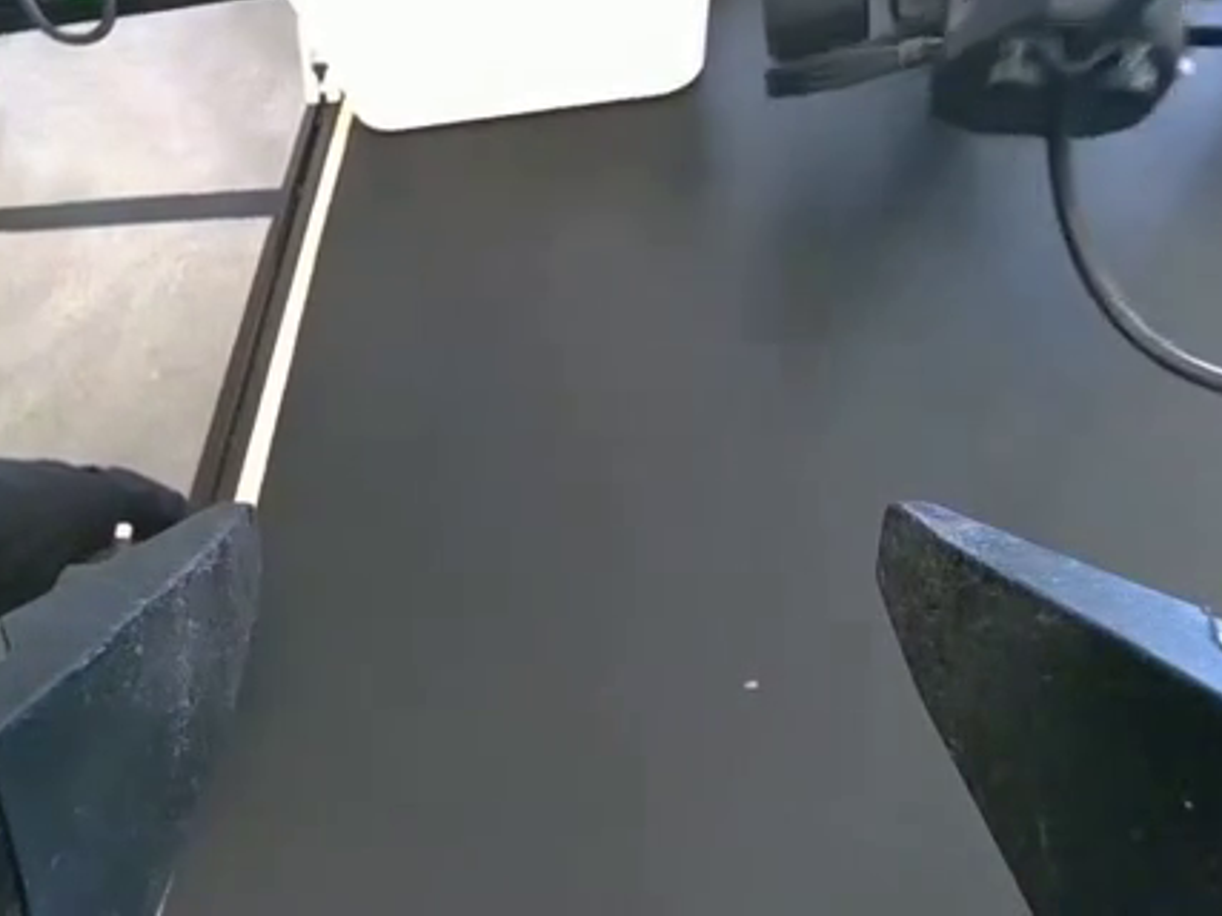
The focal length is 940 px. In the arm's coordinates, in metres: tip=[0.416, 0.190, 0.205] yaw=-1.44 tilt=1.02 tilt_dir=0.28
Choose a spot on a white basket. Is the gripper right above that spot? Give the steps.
White basket: pixel (499, 1)
Where the gripper would land: (715, 882)
Offset right in the picture ≈ -0.050 m
Offset up in the picture ≈ 0.367 m
Picture right, in the arm's axes = (cos(yaw), sin(yaw)) = (cos(-1.44), sin(-1.44)) = (0.130, -0.991)
Picture up, in the arm's axes = (-sin(yaw), cos(yaw)) = (0.991, 0.130)
Move = offset right × picture right + offset up × picture up = -0.050 × (0.130, -0.991) + 0.367 × (0.991, 0.130) = (0.357, 0.097) m
New position = tip + move = (0.416, 0.190) + (0.357, 0.097) = (0.773, 0.287) m
Distance to move = √(0.357² + 0.097²) = 0.370 m
Lined up (within 0.02 m)? 0.370 ≥ 0.02, so no
